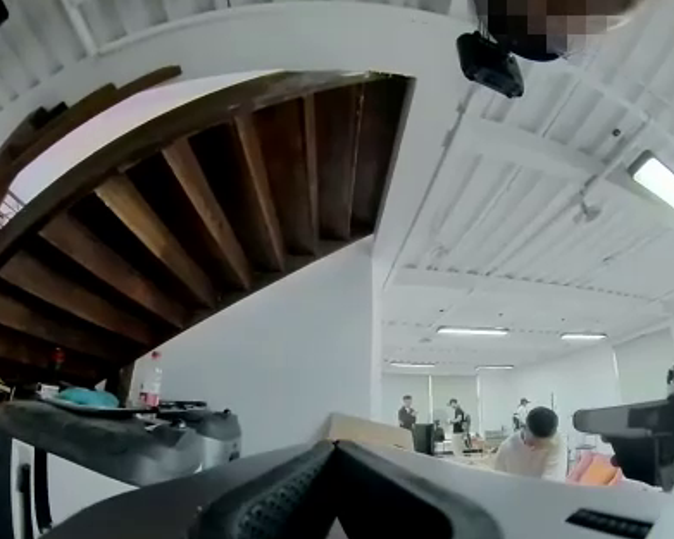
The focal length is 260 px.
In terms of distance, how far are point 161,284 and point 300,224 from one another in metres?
0.92

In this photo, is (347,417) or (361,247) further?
(361,247)

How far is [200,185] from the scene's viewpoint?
1.04 metres

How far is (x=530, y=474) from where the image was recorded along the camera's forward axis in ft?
2.88

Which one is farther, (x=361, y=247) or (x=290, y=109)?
(x=361, y=247)

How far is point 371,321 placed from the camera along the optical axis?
184.3 cm

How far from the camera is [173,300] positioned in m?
1.52

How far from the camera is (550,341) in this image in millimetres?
3684

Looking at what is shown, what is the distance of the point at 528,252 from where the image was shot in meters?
2.28

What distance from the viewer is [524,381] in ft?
14.26

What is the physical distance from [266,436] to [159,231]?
4.388 ft

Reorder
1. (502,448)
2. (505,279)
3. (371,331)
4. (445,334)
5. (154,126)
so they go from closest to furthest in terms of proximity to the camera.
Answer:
(154,126)
(502,448)
(371,331)
(505,279)
(445,334)

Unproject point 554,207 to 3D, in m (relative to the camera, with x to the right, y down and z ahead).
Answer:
(1.689, -0.547, 1.723)

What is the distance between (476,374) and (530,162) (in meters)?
4.54

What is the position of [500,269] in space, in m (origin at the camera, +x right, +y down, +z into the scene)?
(1.789, -0.047, 2.609)

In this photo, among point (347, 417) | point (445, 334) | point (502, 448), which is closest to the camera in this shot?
point (502, 448)

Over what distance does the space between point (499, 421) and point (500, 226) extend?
13.699 ft

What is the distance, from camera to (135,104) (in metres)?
0.88

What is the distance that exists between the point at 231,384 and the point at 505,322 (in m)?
3.94

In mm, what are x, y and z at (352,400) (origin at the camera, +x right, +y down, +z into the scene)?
(105, 862, 1577)

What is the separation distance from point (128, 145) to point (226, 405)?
150.9 cm

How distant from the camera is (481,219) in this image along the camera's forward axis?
197.7 cm

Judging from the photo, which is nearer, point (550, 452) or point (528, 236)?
point (550, 452)
